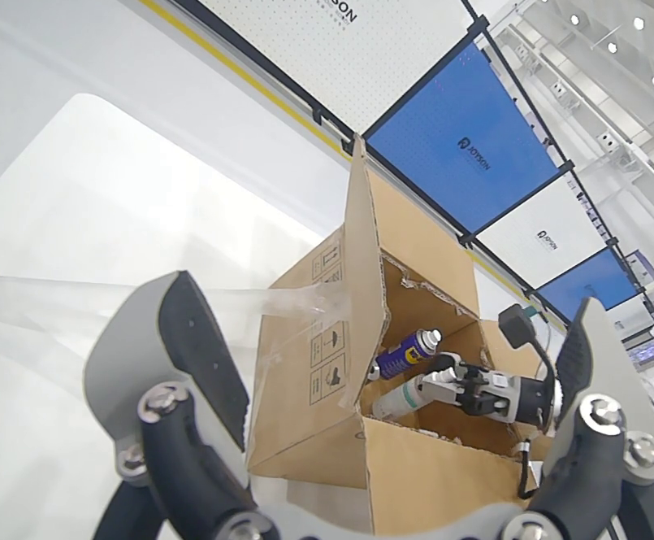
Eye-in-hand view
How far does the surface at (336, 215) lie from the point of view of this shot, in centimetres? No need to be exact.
Around 220 cm.
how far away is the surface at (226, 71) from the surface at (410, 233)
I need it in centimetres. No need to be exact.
Roughly 206 cm.
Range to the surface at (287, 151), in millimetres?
The camera is 2207 mm from the surface at (287, 151).
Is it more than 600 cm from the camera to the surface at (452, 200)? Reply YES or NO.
NO
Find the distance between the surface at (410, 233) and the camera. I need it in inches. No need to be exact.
About 23 in from the camera.
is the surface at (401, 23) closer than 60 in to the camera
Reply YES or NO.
NO
